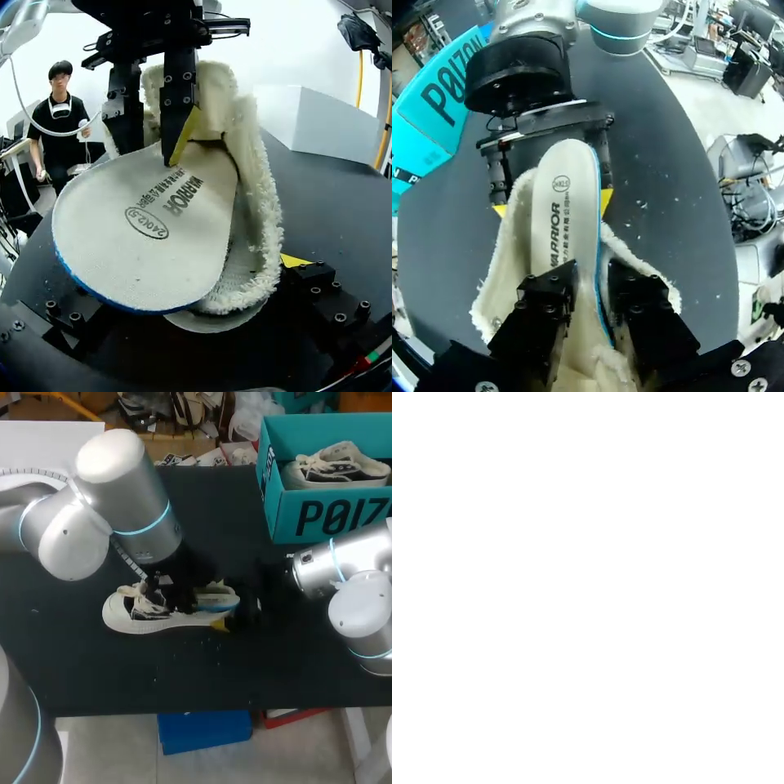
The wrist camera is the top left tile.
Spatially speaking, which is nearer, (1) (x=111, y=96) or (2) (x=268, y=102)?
(1) (x=111, y=96)

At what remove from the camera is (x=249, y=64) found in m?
1.106

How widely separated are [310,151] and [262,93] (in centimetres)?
29.0

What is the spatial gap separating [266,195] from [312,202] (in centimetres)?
13.3

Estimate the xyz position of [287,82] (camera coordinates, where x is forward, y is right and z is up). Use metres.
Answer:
(1.150, 0.810, 1.035)

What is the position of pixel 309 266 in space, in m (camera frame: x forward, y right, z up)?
(0.069, 0.057, -0.037)

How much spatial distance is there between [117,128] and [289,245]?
0.515 ft

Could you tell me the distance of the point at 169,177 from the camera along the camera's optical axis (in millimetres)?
96

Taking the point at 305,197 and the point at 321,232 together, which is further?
the point at 305,197

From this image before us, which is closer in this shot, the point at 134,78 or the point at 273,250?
the point at 273,250

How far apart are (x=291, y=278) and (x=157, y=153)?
106 mm

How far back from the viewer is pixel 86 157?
103.3 cm

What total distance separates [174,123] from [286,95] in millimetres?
352

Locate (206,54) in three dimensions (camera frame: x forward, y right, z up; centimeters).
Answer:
(107.5, 6.2, 117.7)

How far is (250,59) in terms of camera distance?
1072 millimetres

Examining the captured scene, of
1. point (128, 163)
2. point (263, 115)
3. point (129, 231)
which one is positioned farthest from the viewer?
point (263, 115)

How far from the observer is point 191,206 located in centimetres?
8.7

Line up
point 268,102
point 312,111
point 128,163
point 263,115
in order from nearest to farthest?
point 128,163, point 312,111, point 268,102, point 263,115

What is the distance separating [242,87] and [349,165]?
1295 millimetres

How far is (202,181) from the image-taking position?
104 millimetres

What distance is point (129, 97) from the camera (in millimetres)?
99

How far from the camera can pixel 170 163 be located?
0.334 feet

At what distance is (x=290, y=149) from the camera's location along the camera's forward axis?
12.49 inches
